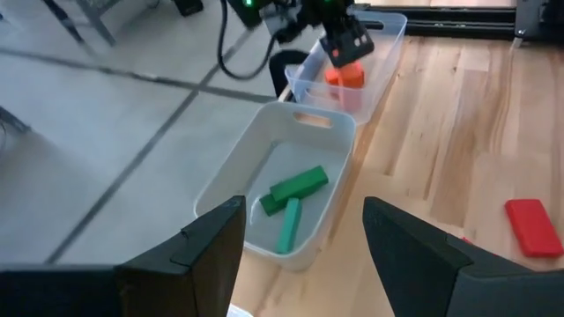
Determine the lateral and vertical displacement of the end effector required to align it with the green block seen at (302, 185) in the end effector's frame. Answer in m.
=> Shift 0.013 m to the right and 0.100 m down.
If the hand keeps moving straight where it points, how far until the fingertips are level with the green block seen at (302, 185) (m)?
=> Roughly 0.241 m ahead of the tips.
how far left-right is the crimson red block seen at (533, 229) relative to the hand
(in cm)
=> I'd say 25.1 cm to the right.
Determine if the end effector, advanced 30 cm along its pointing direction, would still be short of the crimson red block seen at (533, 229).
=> no
